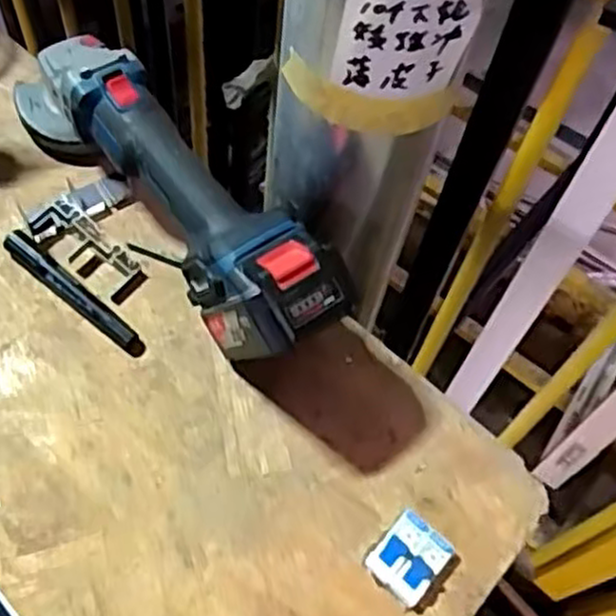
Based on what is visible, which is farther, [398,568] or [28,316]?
[28,316]

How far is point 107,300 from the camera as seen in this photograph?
572 millimetres

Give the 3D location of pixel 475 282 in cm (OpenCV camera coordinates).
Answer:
(17.6, -3.0, 82.9)

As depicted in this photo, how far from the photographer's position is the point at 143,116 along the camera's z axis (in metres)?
0.547

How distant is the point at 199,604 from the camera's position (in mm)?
488

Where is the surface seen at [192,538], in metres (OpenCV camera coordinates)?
(-0.077, 0.149, 0.505)

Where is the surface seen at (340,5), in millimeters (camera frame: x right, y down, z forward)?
(17, -153, 364)

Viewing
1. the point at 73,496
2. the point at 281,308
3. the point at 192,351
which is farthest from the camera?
the point at 192,351

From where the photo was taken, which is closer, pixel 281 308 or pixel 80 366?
pixel 281 308

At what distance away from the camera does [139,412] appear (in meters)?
0.538

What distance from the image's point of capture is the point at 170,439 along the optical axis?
1.743 feet

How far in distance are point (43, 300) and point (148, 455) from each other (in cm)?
15.4

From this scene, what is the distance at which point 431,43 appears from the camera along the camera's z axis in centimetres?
37.6

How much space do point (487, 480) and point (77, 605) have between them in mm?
280

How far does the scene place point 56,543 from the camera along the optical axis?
0.493 meters

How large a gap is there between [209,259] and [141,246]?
5.46 inches

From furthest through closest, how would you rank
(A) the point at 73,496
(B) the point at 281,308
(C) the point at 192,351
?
(C) the point at 192,351, (A) the point at 73,496, (B) the point at 281,308

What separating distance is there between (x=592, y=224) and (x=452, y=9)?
407 millimetres

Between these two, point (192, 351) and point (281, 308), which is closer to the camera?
point (281, 308)

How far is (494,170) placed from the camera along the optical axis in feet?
2.398

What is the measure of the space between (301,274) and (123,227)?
0.213m

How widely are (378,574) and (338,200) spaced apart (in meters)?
0.244

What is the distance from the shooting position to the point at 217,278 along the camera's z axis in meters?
0.485
